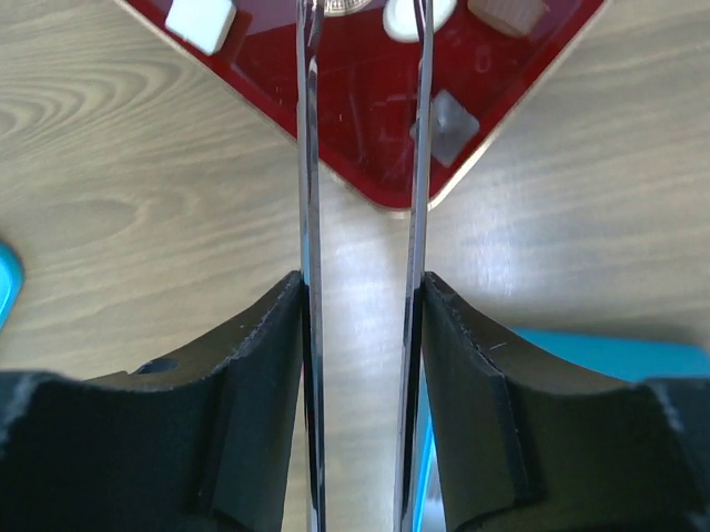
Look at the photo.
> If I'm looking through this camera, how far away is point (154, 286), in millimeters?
Its depth is about 281 millimeters.
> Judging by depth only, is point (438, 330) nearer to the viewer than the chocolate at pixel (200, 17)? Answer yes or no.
yes
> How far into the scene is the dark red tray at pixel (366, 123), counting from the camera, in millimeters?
Somewhere near 246 millimeters.
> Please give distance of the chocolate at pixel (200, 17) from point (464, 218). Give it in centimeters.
Looks like 18.0 centimeters.
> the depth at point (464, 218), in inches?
Close to 10.1 inches.
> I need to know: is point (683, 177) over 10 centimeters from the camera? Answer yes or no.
yes
